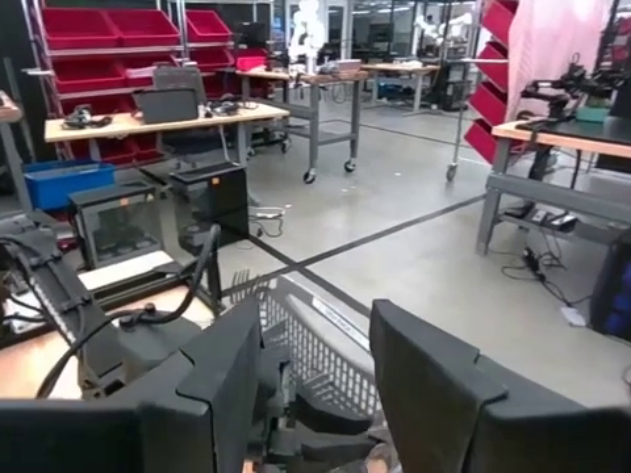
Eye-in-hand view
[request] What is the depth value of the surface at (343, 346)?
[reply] That's 49.3 cm.
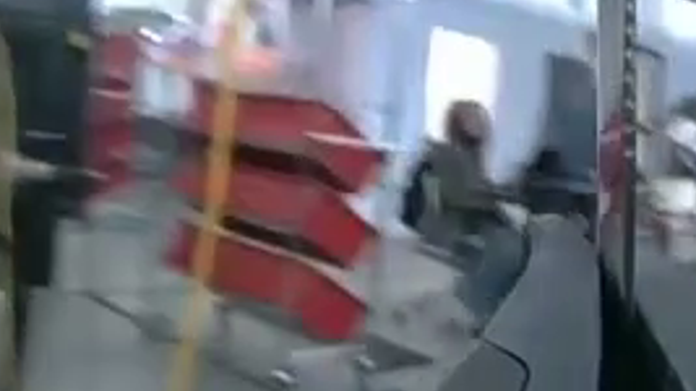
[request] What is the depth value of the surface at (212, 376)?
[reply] That's 369.6 cm.
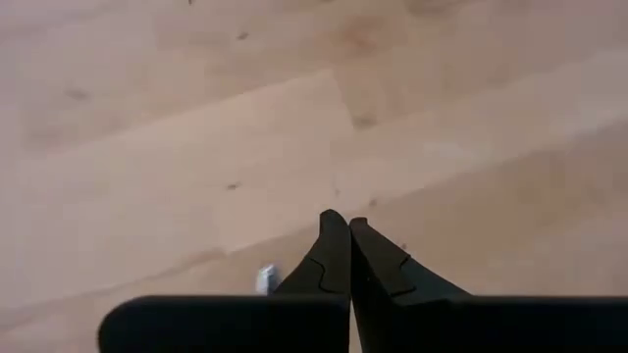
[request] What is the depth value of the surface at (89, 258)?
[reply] That's 18.2 cm.
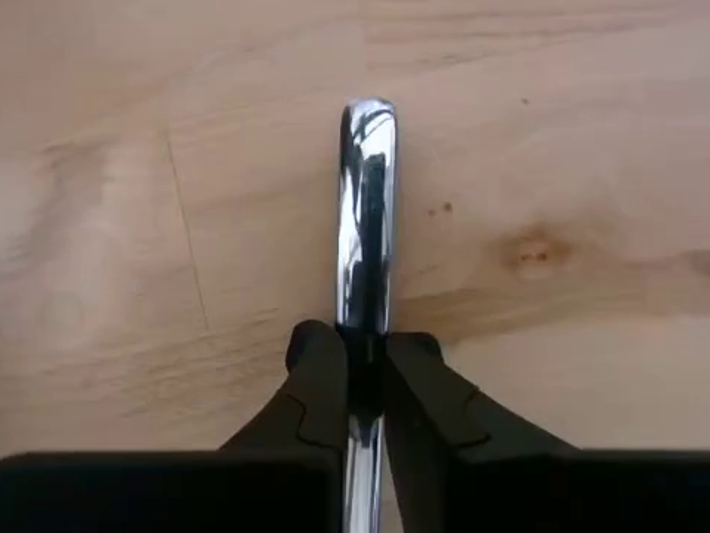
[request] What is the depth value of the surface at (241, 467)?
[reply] That's 3.4 cm.
